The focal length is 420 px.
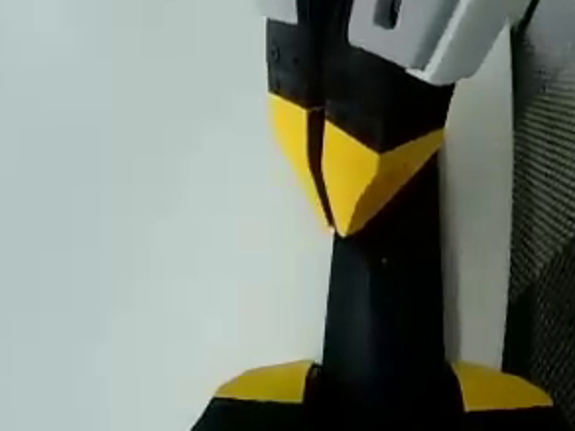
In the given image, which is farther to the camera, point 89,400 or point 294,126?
point 89,400

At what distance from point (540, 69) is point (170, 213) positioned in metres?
0.192

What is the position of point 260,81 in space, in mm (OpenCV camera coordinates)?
(-16, -71, 217)

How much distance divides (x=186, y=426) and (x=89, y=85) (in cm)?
22.1

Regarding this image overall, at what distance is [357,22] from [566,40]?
0.138 m

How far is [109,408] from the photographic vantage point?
0.144 m

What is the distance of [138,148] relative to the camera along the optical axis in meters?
0.211

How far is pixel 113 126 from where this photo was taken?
0.225m

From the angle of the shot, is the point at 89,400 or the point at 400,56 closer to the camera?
the point at 400,56

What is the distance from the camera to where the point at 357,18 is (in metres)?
0.084

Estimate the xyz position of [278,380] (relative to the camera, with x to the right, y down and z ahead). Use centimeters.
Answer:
(-0.4, 4.2, 10.0)

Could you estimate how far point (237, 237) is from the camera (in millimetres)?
172

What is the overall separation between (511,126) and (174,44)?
215 millimetres

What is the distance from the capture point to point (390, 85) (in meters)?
0.089

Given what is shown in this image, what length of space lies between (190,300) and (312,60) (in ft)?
0.340

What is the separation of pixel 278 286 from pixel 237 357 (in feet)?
0.103

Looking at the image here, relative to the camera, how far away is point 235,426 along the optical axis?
0.271ft

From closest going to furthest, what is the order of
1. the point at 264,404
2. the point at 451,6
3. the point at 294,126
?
the point at 451,6
the point at 264,404
the point at 294,126

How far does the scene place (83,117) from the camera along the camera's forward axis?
0.778 ft

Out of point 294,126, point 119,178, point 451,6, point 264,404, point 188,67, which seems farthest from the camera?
point 188,67

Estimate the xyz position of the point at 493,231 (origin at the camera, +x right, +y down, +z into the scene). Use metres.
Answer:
(0.077, 0.008, 0.145)

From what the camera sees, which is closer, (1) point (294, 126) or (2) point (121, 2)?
(1) point (294, 126)

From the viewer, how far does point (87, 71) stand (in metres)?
0.264
